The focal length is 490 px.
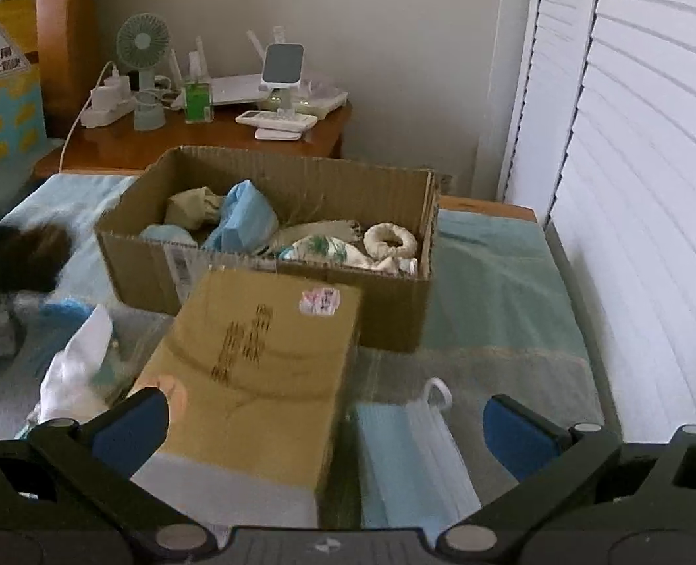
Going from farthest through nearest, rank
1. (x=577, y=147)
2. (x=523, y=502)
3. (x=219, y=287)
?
(x=577, y=147)
(x=219, y=287)
(x=523, y=502)

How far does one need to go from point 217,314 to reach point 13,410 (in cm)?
16.1

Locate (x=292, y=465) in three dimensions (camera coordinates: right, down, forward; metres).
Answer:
(-0.022, 0.072, 0.184)

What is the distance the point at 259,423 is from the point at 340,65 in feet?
2.888

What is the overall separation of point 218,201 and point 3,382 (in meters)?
0.223

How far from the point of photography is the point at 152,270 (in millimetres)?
310

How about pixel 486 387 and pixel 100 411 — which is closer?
pixel 100 411

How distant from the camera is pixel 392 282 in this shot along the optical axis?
282 mm

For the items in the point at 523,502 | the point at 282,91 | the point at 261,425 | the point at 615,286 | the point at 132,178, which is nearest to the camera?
the point at 523,502

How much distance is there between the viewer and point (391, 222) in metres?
0.405

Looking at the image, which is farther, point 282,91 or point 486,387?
point 282,91

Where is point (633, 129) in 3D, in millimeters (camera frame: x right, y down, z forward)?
(212, -113, 307)

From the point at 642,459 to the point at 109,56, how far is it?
46.03 inches

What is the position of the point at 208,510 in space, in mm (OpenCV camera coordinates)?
(-64, 105, 202)

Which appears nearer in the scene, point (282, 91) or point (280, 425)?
point (280, 425)

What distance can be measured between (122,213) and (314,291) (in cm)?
16.7

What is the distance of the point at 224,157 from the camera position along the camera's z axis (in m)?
0.398

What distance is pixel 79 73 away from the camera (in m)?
0.801

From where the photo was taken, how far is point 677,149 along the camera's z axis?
9.55 inches

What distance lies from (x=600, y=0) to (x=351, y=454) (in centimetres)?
43.9

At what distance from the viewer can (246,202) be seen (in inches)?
14.38

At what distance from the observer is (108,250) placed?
0.306 m

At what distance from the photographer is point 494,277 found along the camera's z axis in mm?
382
